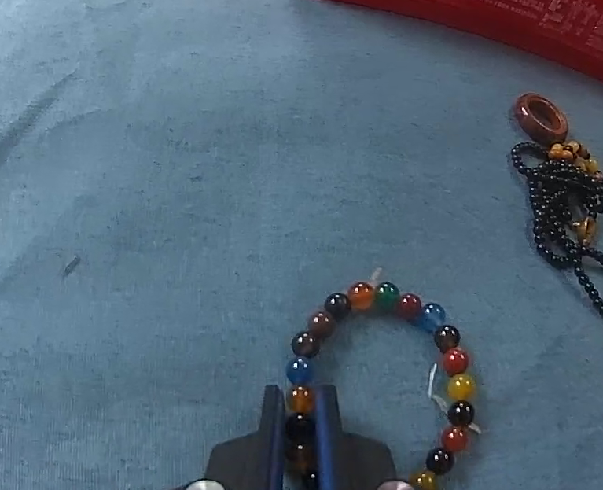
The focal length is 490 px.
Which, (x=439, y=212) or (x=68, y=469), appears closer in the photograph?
(x=68, y=469)

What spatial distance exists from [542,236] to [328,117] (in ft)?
0.314

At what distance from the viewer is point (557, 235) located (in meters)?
0.172

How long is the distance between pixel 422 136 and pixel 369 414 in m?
0.115

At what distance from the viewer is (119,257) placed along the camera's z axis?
0.461ft

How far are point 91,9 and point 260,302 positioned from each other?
180 millimetres

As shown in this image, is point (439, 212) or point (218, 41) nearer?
point (439, 212)

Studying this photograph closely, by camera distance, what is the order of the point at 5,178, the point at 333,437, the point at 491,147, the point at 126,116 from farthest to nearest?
the point at 491,147
the point at 126,116
the point at 5,178
the point at 333,437

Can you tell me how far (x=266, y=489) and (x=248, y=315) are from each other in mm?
65

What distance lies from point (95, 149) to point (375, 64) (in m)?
0.129

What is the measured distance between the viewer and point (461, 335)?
14.6 cm

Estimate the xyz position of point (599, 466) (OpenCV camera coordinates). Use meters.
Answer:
(0.101, 0.072, 0.128)

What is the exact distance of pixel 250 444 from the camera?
9.2 centimetres

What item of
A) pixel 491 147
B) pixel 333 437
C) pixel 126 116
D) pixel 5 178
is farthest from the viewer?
pixel 491 147

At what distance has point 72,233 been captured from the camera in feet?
0.466

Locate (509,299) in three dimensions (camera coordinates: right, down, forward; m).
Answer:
(0.072, 0.018, 0.156)

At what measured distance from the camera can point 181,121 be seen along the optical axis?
0.173 meters

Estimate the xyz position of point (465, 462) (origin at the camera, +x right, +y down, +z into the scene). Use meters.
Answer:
(0.048, 0.062, 0.124)

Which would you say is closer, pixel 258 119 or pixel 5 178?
pixel 5 178

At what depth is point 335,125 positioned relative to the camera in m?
0.184

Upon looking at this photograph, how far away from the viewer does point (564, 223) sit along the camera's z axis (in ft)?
0.580

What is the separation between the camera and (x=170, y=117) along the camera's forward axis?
173 millimetres

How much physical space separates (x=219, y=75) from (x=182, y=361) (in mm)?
120
